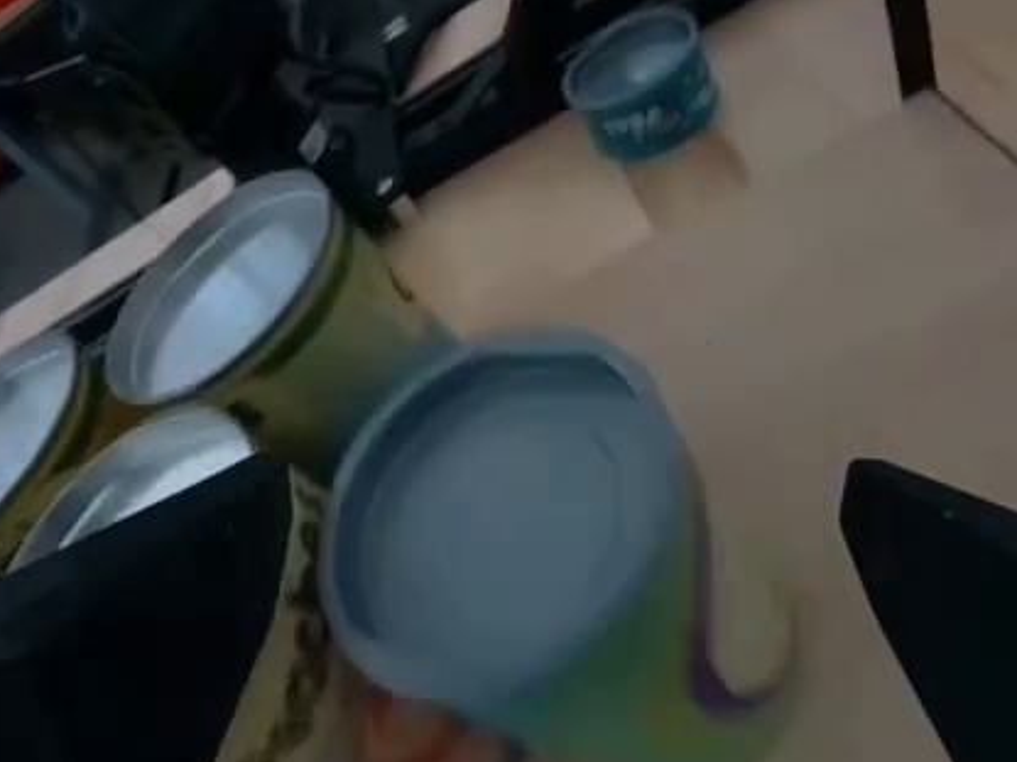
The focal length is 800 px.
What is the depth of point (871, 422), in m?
0.191
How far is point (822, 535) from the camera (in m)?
0.181
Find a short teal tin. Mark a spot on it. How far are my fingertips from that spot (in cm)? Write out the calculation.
Where the fingertips would meet: at (588, 501), depth: about 11.0 cm
Short teal tin: at (638, 82), depth: about 35.4 cm
Forward = object depth - fingertip depth = 35.4 - 11.0 = 24.4 cm
Right of the fingertips: about 4.5 cm
Down from the fingertips: about -14.5 cm
Distance = sqrt(forward^2 + right^2 + down^2) = sqrt(24.4^2 + 4.5^2 + (-14.5)^2) = 28.7 cm
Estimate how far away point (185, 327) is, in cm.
18.0
